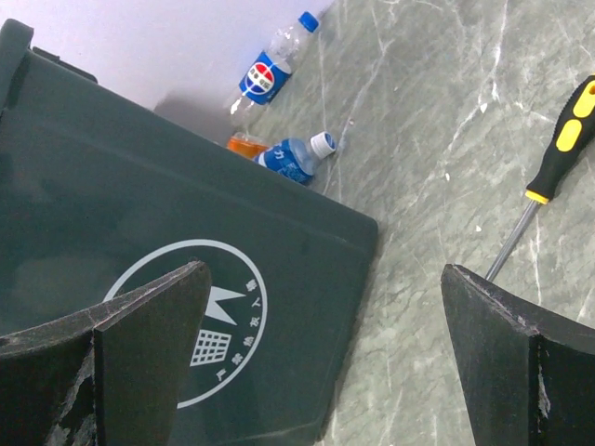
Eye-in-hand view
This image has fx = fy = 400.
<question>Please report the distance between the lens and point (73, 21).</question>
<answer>Around 64.5cm</answer>
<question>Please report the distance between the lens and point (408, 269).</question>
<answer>Around 39.9cm</answer>
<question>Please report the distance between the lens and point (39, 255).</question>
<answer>Around 24.6cm</answer>
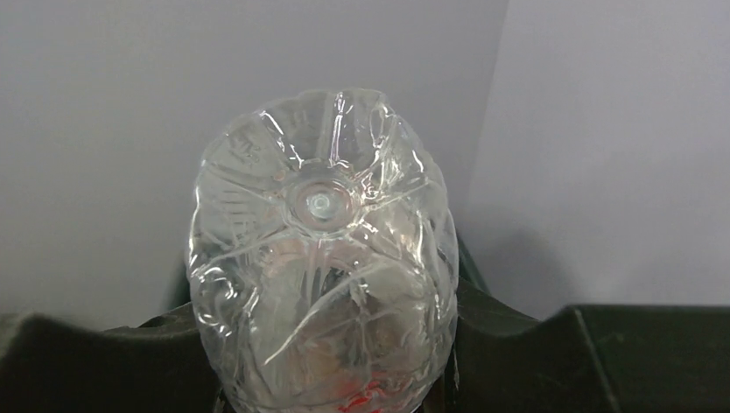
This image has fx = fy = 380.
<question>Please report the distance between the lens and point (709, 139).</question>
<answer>Around 28.7cm</answer>
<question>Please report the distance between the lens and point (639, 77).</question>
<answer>Around 32.6cm</answer>
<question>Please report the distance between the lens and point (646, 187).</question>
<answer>Around 34.4cm</answer>
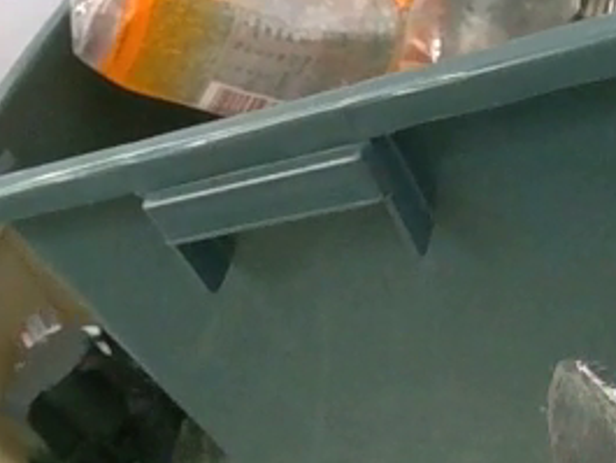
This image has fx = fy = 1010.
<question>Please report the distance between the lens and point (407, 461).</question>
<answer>Around 40.5cm</answer>
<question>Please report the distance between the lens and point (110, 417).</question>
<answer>Around 61.4cm</answer>
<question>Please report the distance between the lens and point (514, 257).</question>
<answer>Around 30.4cm</answer>
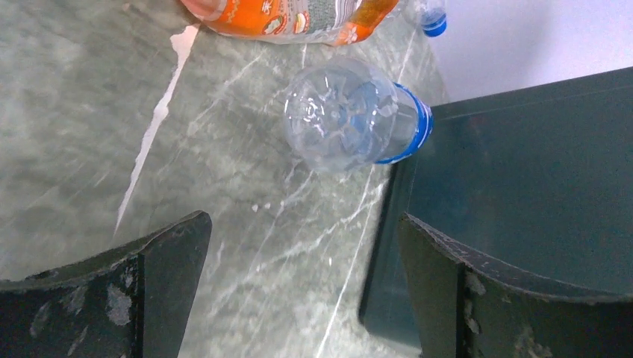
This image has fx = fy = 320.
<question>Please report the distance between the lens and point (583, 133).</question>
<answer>Around 26.1cm</answer>
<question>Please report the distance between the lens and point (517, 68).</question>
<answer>Around 50.0cm</answer>
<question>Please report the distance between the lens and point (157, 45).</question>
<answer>Around 13.8cm</answer>
